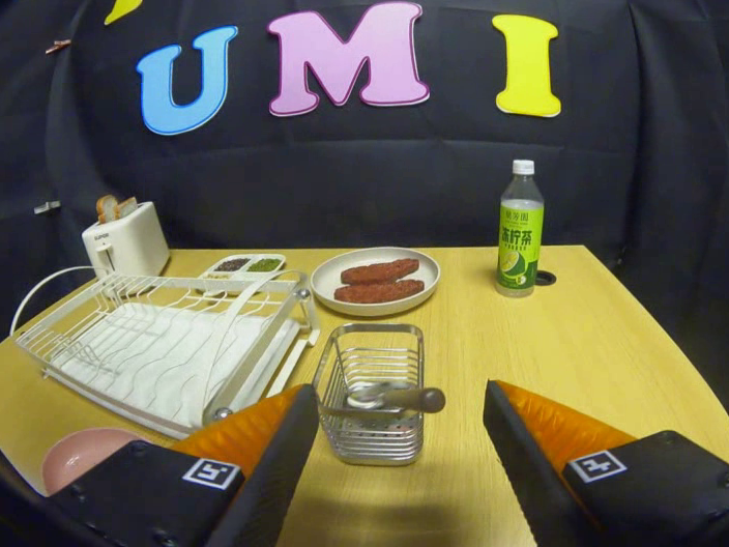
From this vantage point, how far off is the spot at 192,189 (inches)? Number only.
30.2
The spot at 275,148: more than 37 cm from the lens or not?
yes
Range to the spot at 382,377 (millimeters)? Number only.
307
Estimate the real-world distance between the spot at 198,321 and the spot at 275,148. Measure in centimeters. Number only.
47.3
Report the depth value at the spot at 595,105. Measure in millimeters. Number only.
571
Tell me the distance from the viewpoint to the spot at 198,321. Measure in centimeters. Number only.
46.4
